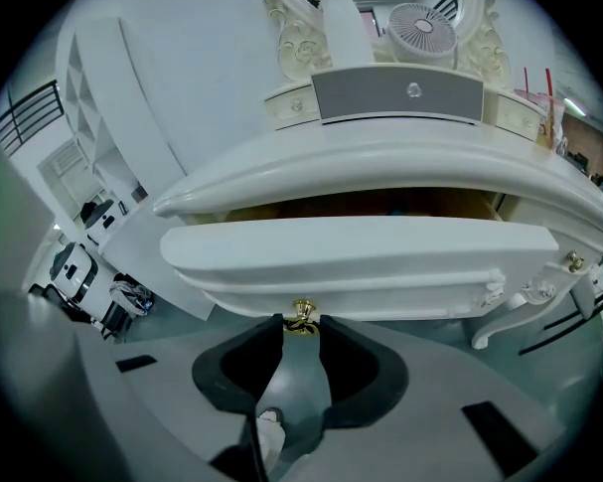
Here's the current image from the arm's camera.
Measured from the camera, point <196, 167> is 25.2in away.
Along the camera's viewing axis, point <167, 298> is 24.7in out.
Point <308, 151> lies at a distance from point <210, 149> of about 28.6in.
Between point <210, 149> and point <308, 151>, the one more in the foreground is point <308, 151>.
